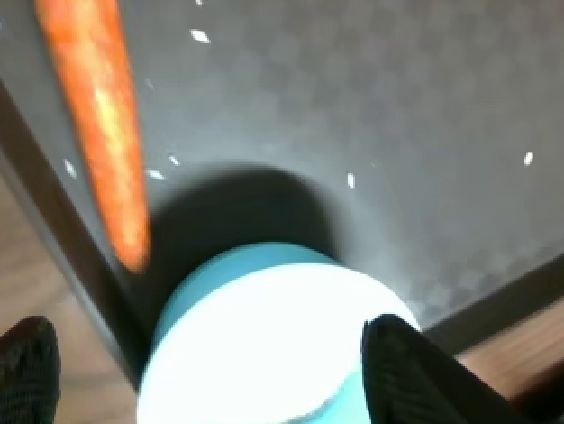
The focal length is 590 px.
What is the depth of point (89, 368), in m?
0.270
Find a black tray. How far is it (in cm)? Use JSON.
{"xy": [413, 58], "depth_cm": 26.0}
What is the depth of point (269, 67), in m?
0.248
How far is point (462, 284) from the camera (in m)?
0.296
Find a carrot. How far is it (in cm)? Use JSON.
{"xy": [76, 8], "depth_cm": 20.5}
